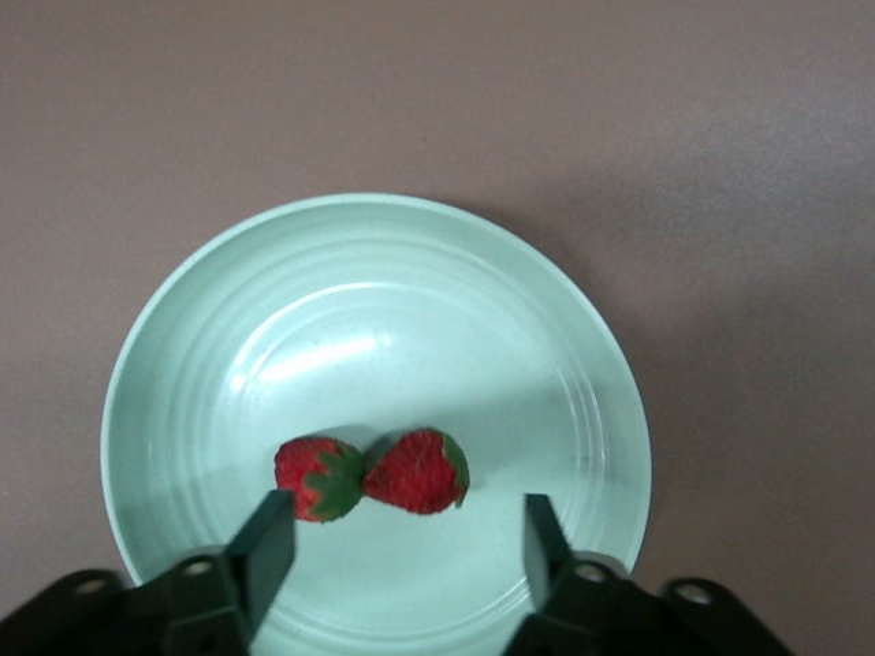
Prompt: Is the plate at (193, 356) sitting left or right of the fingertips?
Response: Left.

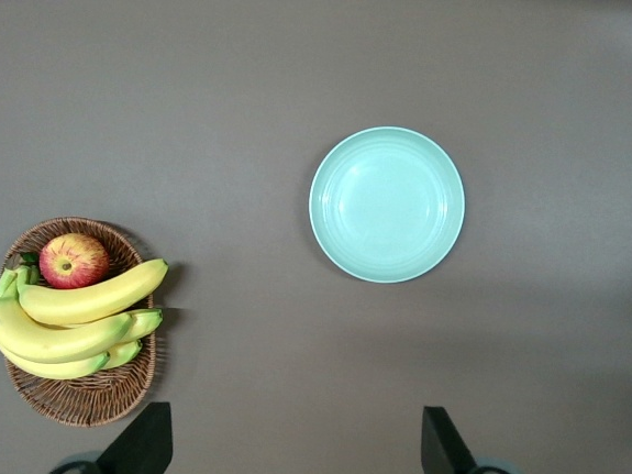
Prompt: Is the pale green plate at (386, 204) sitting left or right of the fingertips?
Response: Right.

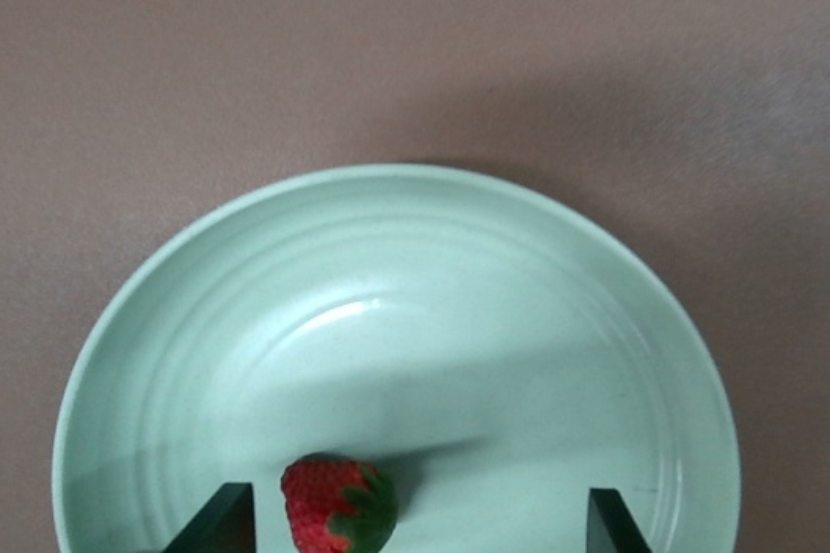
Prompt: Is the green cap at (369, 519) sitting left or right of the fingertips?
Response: Left.

